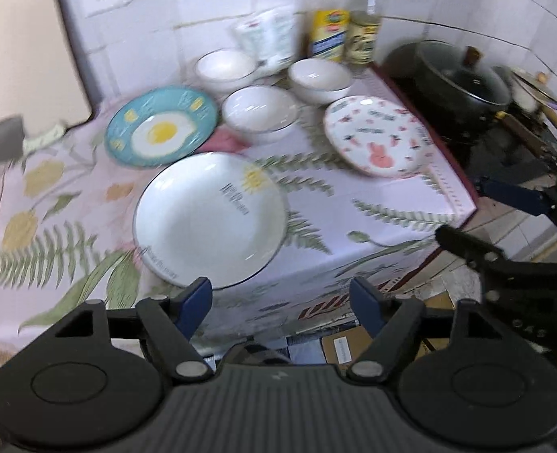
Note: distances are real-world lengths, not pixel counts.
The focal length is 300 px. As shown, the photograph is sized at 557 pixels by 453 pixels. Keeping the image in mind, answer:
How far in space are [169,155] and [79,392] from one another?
1.576ft

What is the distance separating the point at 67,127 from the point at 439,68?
2.660 ft

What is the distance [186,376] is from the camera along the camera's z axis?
2.31 inches

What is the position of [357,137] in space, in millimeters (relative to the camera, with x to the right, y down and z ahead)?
(147, -164, 525)

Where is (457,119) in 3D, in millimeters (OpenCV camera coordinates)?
(403, -236, 557)

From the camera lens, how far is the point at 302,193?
47.6 centimetres

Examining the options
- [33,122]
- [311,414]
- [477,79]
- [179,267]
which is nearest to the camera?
[311,414]

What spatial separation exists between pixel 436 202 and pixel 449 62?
1.145 feet

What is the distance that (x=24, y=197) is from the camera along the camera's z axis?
0.42m

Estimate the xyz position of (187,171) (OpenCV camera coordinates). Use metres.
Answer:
(-0.139, -0.082, 0.439)

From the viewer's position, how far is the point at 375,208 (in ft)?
1.56

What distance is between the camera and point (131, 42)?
0.45 metres

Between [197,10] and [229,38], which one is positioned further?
[229,38]

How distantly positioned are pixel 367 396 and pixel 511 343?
1.78 inches

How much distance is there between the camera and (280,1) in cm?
47.4

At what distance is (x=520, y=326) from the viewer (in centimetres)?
13.3

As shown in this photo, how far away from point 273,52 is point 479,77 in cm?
47.9

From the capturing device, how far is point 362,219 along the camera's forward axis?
467 mm

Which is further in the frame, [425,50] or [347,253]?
[425,50]

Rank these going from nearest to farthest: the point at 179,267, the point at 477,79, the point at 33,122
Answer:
the point at 179,267 → the point at 33,122 → the point at 477,79

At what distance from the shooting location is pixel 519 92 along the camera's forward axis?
63.3 cm

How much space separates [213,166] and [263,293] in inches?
8.15

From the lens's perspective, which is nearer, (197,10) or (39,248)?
(39,248)
